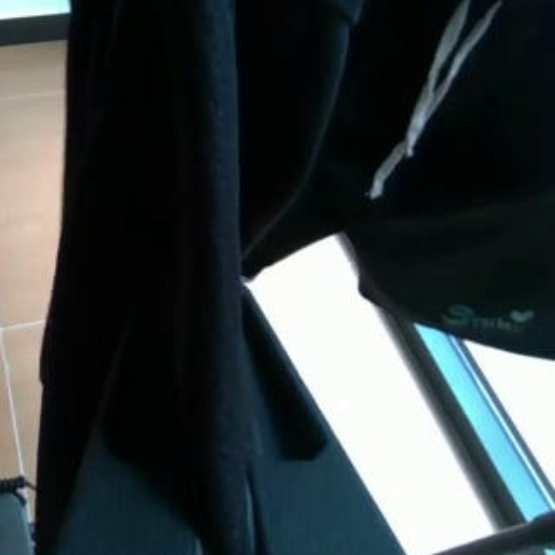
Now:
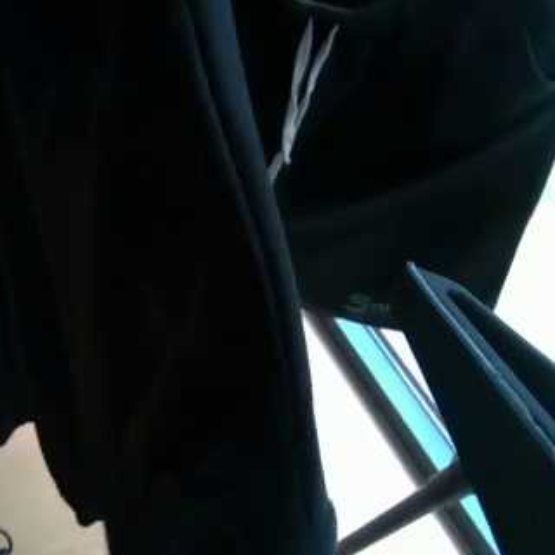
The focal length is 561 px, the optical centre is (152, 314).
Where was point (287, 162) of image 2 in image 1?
[408, 154]
